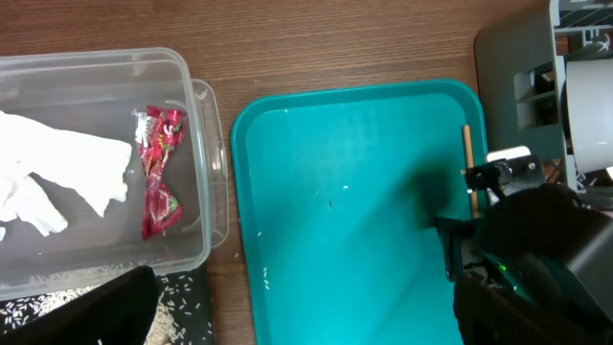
Question: Please estimate how far the red foil wrapper lies ahead of the gripper tips along its pointing axis.
(a) 42.7 cm
(b) 29.5 cm
(c) 20.4 cm
Answer: c

Question: By how much, and which way, is the crumpled white tissue off to the side of the gripper?
(a) left by 24.9 cm
(b) right by 24.9 cm
Answer: a

Question: If you want to line up with the red foil wrapper, is it a left or a right move?
(a) left
(b) right
Answer: a

